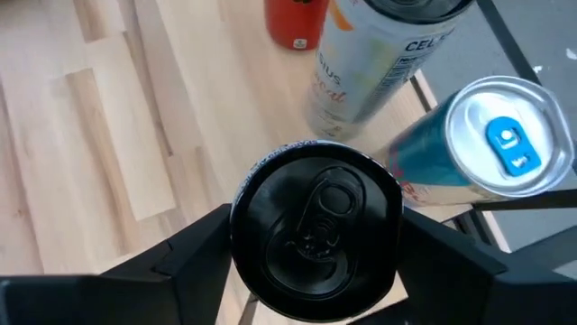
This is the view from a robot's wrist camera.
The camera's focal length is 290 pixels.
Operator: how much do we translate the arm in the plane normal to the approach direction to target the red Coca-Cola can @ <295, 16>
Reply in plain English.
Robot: Adjust 0.1 in to the left and 3.3 in up.
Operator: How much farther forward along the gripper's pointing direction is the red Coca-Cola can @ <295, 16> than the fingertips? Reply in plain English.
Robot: That'd be 5.9 in.
